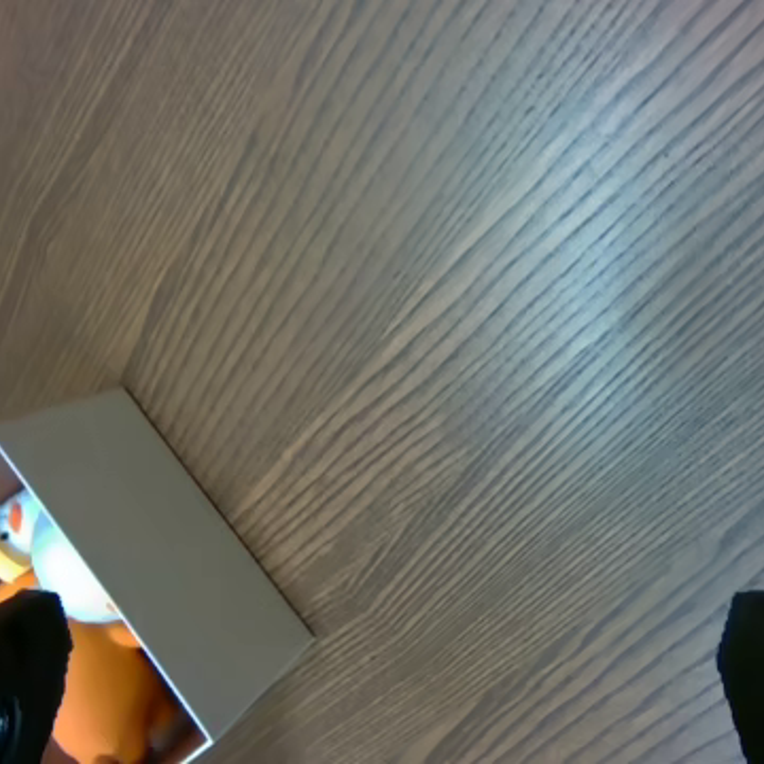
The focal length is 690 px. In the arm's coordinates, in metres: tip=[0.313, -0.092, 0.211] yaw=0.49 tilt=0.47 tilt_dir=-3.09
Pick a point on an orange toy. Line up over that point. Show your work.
Orange toy: at (119, 720)
Going straight down, the gripper lands at: (608, 351)
Gap right in the picture ≈ -0.257 m
Gap up in the picture ≈ -0.237 m
Picture right, in the arm's axes = (cos(yaw), sin(yaw)) = (cos(0.49), sin(0.49)) = (0.882, 0.471)
Picture up, in the arm's axes = (-sin(yaw), cos(yaw)) = (-0.471, 0.882)
Move = gap right × picture right + gap up × picture up = -0.257 × (0.882, 0.471) + (-0.237) × (-0.471, 0.882) = (-0.115, -0.330) m
New position = tip + move = (0.313, -0.092) + (-0.115, -0.330) = (0.198, -0.422) m
Distance to move = √((-0.115)² + (-0.330)²) = 0.349 m
Lined up to begin with (within 0.02 m)? 0.349 ≥ 0.02, so no
